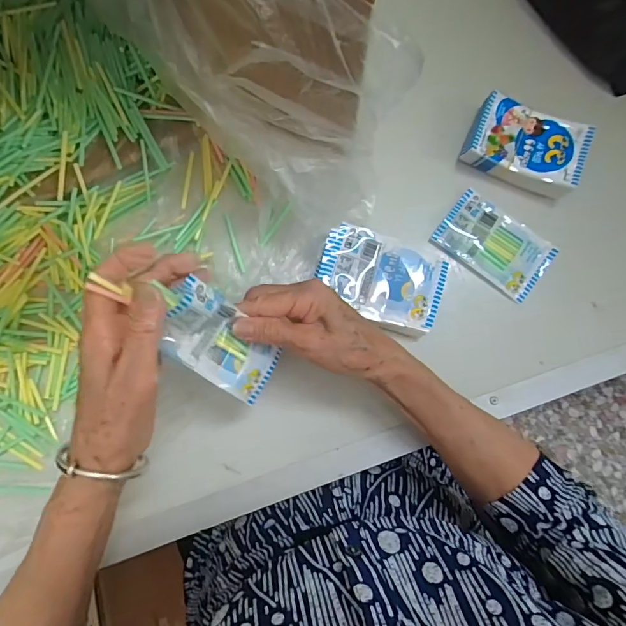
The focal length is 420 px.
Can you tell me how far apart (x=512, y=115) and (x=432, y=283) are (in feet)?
0.617

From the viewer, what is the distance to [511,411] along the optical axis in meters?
0.376

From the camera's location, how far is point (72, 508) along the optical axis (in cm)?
24.9

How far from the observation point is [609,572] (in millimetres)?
269

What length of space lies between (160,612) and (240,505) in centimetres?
48.5

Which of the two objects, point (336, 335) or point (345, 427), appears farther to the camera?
point (345, 427)

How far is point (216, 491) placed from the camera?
36.8 cm

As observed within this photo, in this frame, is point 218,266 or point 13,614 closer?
point 13,614

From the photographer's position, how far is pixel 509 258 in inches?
15.95

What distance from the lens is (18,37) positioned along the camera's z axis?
0.403 m

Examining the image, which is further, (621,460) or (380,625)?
(621,460)

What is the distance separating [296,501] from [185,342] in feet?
0.701

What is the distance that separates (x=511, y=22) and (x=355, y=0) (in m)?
0.322

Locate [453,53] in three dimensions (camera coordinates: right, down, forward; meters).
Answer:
(0.166, -0.305, 0.498)

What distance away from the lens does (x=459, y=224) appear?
0.404 m

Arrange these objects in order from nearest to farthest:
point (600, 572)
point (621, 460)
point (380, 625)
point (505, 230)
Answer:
point (380, 625), point (600, 572), point (505, 230), point (621, 460)

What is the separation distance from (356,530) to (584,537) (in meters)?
0.159

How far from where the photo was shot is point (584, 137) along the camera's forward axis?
0.398 meters

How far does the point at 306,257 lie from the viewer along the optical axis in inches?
15.75

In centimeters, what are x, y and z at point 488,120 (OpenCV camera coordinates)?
(16.9, -18.4, 40.6)

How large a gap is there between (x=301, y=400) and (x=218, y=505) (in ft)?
0.378

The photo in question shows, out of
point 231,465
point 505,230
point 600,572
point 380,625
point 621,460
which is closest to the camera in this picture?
point 380,625

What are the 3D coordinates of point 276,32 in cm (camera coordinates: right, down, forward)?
(-2.0, -15.7, 23.8)
